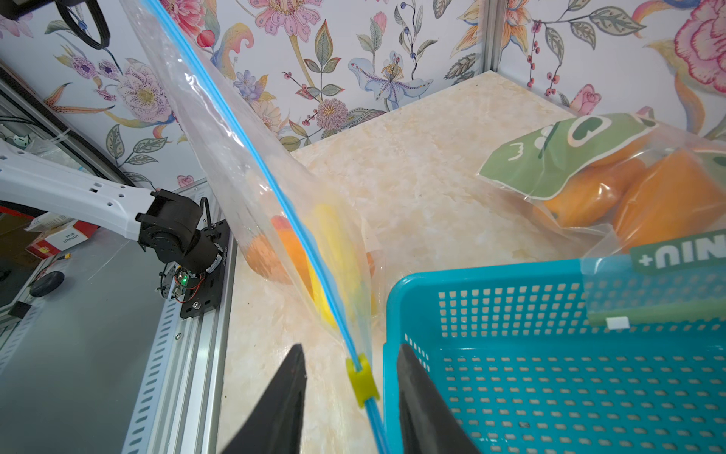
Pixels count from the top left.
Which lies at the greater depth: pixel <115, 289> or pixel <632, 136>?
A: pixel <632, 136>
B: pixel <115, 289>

B

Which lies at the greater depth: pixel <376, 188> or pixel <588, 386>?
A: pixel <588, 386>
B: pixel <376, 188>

B

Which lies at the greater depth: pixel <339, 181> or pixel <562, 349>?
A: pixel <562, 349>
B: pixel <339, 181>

B

